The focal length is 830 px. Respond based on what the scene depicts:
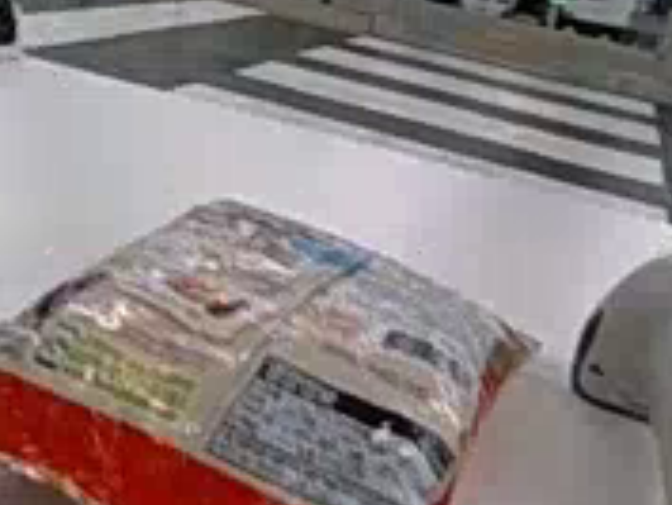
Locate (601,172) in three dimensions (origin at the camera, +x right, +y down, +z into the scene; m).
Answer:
(1.243, -0.372, 3.890)

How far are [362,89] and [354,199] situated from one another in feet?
13.597

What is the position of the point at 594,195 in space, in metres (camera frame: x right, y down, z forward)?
(1.090, -0.240, 3.509)

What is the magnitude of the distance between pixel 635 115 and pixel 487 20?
2.589 metres

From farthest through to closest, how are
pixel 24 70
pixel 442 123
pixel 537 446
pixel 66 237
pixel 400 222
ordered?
pixel 442 123
pixel 24 70
pixel 400 222
pixel 66 237
pixel 537 446

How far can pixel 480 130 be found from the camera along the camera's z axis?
4211mm

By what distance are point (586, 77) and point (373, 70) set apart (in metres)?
2.034

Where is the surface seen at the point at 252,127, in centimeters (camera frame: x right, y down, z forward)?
(-6.7, -10.0, 66.3)

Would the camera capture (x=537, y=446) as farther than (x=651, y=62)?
No

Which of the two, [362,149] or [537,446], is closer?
[537,446]

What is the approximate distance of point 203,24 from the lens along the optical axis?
5.537m

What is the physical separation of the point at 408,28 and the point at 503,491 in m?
6.886

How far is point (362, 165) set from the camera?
2.041 feet

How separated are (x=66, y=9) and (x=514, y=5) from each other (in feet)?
17.451

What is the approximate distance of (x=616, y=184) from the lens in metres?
3.742

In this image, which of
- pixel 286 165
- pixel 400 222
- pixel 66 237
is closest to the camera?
pixel 66 237

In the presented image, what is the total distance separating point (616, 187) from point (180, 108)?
3270 millimetres

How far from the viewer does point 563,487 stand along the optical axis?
30.2 centimetres

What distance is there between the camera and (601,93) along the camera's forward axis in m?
6.021

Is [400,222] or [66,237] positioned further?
[400,222]

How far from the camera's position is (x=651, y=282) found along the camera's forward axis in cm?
32.1

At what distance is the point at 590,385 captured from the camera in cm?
35.0

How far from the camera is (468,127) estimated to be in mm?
4223
